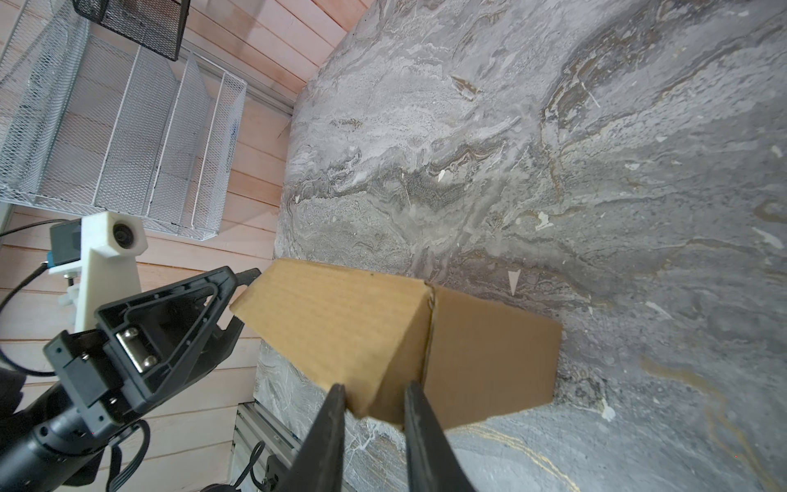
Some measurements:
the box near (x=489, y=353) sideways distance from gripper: right by 0.05 m
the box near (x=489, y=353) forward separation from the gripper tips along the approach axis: 0.03 m
